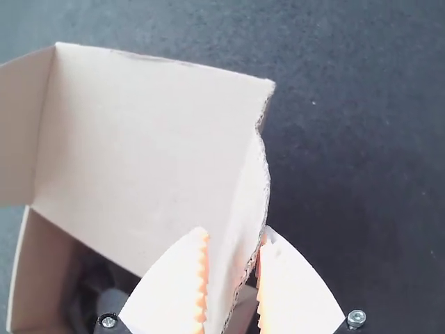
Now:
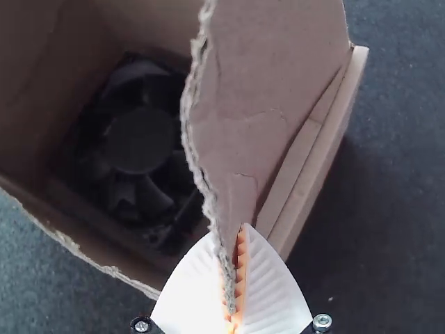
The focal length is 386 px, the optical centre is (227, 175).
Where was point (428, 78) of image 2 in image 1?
[351, 232]
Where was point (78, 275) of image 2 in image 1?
out of view
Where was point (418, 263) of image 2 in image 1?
out of view
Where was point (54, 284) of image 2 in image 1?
out of view
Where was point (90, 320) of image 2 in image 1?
out of view
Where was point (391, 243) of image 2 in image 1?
out of view
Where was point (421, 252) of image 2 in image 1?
out of view
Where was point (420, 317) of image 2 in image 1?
out of view
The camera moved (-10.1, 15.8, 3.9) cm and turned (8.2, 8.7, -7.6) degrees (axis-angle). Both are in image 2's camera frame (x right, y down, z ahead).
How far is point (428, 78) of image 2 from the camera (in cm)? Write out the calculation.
Match in image 1: (351, 232)
Lens distortion: too large to triangulate
Estimated depth ≈ 22.8 cm
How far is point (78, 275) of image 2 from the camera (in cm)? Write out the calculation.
Match in image 1: out of view, so can't triangulate
Estimated depth ≈ 22.2 cm
